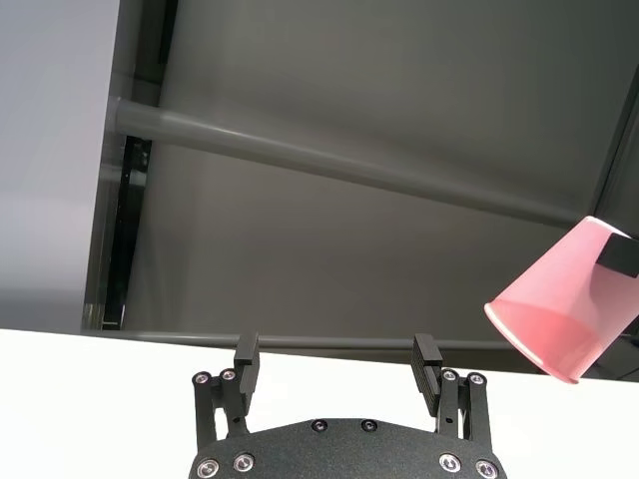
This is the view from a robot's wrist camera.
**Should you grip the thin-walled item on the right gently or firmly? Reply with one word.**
Gently

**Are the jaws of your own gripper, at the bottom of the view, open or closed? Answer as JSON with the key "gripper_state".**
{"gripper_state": "open"}

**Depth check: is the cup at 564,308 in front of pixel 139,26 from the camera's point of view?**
yes

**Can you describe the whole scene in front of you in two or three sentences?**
My black two-fingered gripper reaches in from the bottom of the view, over a plain white surface. Beyond it is a large grey panel crossed by a grey bar, with a pale panel on the left. On the right, a black object that looks like part of another gripper is at the side of a pink cup.

